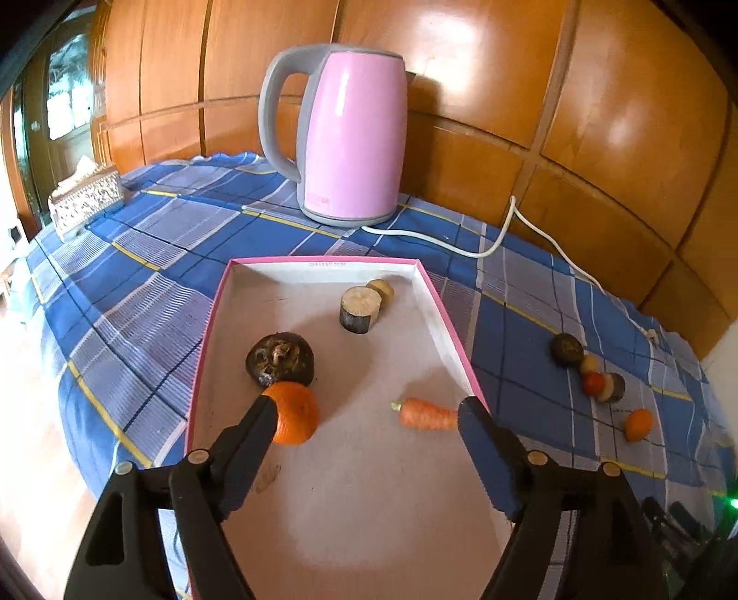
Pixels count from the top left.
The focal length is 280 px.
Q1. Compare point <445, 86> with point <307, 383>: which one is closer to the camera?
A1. point <307, 383>

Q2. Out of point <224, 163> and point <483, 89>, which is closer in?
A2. point <483, 89>

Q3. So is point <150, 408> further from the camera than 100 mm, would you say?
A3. Yes

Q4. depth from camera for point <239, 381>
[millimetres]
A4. 188

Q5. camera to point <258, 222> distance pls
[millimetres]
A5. 347

